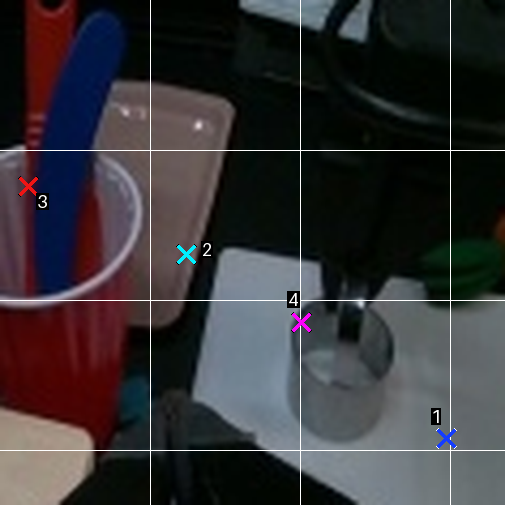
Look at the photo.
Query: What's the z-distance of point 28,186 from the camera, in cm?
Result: 34.2 centimetres
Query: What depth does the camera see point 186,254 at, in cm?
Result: 44.4 centimetres
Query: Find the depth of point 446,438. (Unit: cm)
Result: 37.3 centimetres
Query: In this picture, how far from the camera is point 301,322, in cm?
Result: 37.2 centimetres
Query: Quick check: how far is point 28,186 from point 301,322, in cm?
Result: 15.7 centimetres
